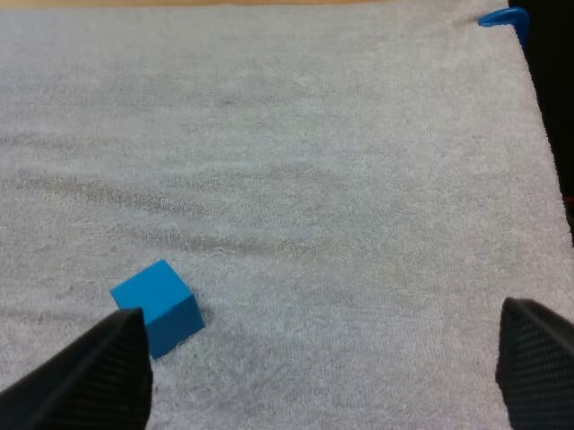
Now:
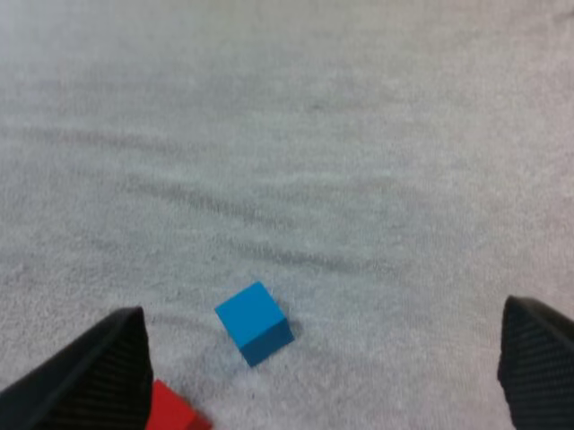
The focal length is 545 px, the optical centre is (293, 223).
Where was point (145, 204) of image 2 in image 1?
[37, 199]
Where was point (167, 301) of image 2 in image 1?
[57, 296]
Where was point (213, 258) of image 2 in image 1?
[114, 249]
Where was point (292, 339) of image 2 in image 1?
[203, 325]
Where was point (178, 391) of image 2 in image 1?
hidden
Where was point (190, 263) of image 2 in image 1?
[86, 256]
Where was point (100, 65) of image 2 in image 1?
out of view
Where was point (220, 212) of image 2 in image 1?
[122, 204]
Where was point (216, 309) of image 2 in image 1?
[112, 291]
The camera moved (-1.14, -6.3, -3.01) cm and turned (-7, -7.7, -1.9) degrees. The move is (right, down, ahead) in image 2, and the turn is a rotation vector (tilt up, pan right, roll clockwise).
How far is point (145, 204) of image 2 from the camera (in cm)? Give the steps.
Match in image 1: (37, 199)
Lens distortion: small
Without the rotation = (37, 199) rotated by (7, 7.7, 1.9) degrees = (121, 127)
Shift in y = 127 − 204 = -77 px
Pixels from centre = 127 − 223 = -96 px
Depth = (focal length × move down − pixels from centre × move ahead) ÷ shift = (545 × (-6.3) − (-96) × (-3.01)) ÷ (-77) = (-3433.5 − 288.96) ÷ (-77) = -3722.46 ÷ (-77) = 48.3 cm
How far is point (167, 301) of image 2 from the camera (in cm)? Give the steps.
Match in image 1: (57, 296)
Lens distortion: small
Without the rotation = (57, 296) rotated by (7, 7.7, 1.9) degrees = (140, 221)
Shift in y = 221 − 301 = -80 px
Pixels from centre = 221 − 223 = -2 px
Depth = (focal length × move down − pixels from centre × move ahead) ÷ shift = (545 × (-6.3) − (-2) × (-3.01)) ÷ (-80) = (-3433.5 − 6.02) ÷ (-80) = -3439.52 ÷ (-80) = 43.0 cm
